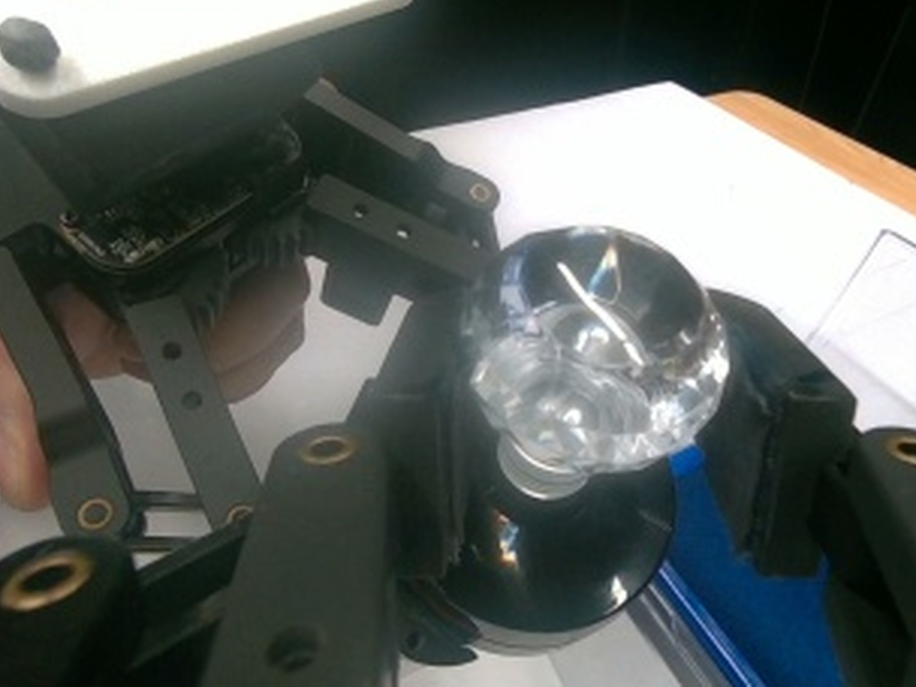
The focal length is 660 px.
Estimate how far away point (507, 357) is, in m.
0.079
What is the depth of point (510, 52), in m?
1.221
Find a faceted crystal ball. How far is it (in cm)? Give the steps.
Position in the image: (595, 332)
Endpoints: (471, 351), (724, 351)
Apparent size = 724 − 471 = 253 px
Actual size ≈ 3.2 cm
Distance from the camera = focal length × actual size / apparent size = 660 × 3.2 / 253 = 8.3 cm
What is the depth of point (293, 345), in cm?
18.7
